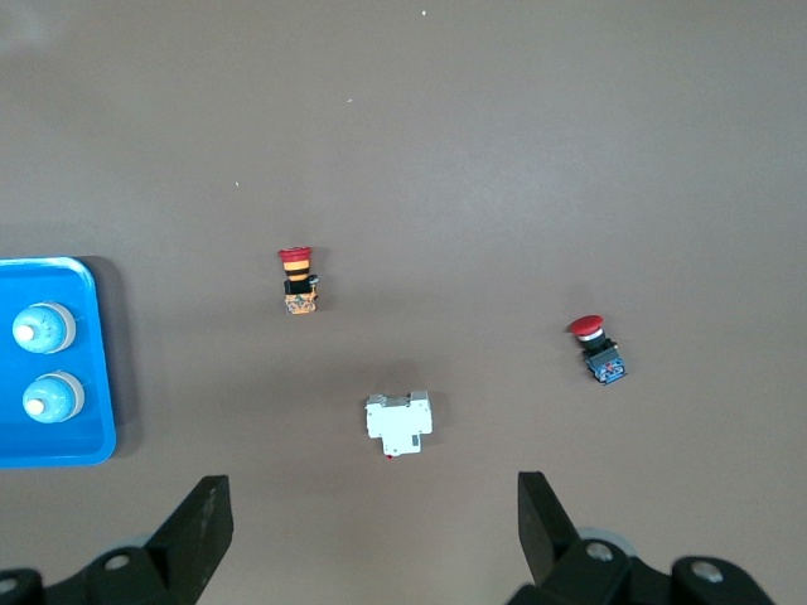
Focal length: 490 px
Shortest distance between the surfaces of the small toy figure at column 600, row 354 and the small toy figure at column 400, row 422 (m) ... 0.19
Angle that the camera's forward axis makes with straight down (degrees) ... 9
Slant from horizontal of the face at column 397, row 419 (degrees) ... 2
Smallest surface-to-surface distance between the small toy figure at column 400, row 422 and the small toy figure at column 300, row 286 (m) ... 0.13
